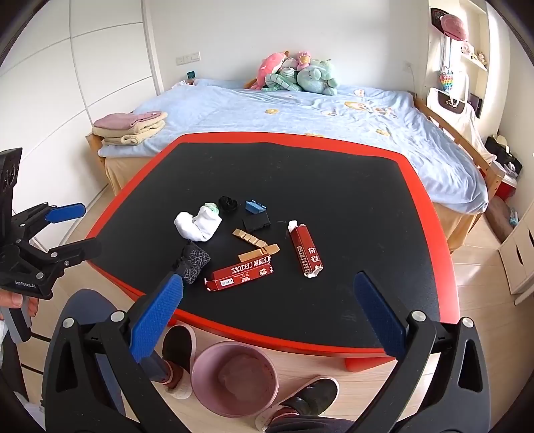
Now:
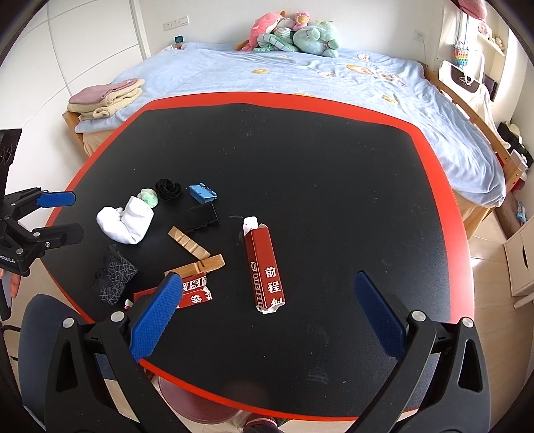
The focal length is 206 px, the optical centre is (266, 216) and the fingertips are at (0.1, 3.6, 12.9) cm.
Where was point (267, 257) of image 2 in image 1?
[308, 242]
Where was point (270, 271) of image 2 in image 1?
[311, 250]
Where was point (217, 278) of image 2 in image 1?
[275, 259]
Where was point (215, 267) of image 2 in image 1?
[273, 252]
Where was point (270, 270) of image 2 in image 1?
[311, 249]
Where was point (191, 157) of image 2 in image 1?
[238, 182]
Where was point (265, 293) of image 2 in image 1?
[310, 263]
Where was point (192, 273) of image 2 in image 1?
[258, 255]
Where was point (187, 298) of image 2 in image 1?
[256, 272]
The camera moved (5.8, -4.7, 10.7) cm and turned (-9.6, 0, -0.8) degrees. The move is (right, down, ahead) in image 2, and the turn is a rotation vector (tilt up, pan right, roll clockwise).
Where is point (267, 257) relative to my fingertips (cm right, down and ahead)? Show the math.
Match in image 1: (308, 242)
Lens distortion: small
With the camera's turn undone = (308, 242) rotated by (9.6, 0, 0.8) degrees = (308, 208)
Shift in y = 208 − 257 = -49 px
Pixels from centre = 208 − 216 = -8 px
Depth = (focal length × move down − pixels from centre × move ahead) / shift = (206 × (-4.7) − (-8) × 10.7) / (-49) = (-968.2 − (-85.6)) / (-49) = -882.6 / (-49) = 18.0 cm
Right of the camera = (x − centre x) × depth / focal length = (267 − 266) × 18.0 / 206 = 0.1 cm
Down from the camera = (y − centre y) × depth / focal length = (257 − 216) × 18.0 / 206 = 3.6 cm
Offset = (right, down, depth) − fingertips = (0.1, 3.6, 18.0) − (0.1, 3.6, 12.9) = (0.0, 0.0, 5.1) cm
Between the fingers? no
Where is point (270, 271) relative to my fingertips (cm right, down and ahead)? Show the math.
Match in image 1: (311, 250)
Lens distortion: small
With the camera's turn undone = (311, 250) rotated by (9.6, 0, 0.8) degrees = (310, 216)
Shift in y = 216 − 271 = -55 px
Pixels from centre = 216 − 216 = 0 px
Depth = (focal length × move down − pixels from centre × move ahead) / shift = (206 × (-4.7) − 0 × 10.7) / (-55) = (-968.2 − 0) / (-55) = -968.2 / (-55) = 17.6 cm
Right of the camera = (x − centre x) × depth / focal length = (270 − 266) × 17.6 / 206 = 0.3 cm
Down from the camera = (y − centre y) × depth / focal length = (271 − 216) × 17.6 / 206 = 4.7 cm
Offset = (right, down, depth) − fingertips = (0.3, 4.7, 17.6) − (0.1, 3.6, 12.9) = (0.2, 1.1, 4.7) cm
Between the fingers? no
